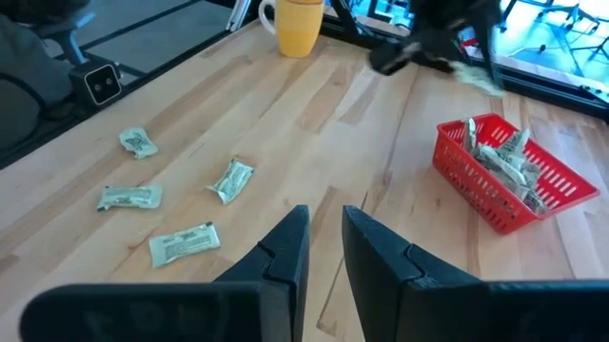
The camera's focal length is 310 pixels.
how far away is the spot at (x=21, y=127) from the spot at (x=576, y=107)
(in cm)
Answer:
102.6
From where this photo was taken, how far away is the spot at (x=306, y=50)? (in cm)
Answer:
58.3
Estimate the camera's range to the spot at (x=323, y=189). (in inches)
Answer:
14.2
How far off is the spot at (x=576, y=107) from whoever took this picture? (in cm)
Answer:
57.3
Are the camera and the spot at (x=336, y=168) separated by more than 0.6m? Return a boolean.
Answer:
False
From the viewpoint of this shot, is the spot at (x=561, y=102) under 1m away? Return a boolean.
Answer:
True
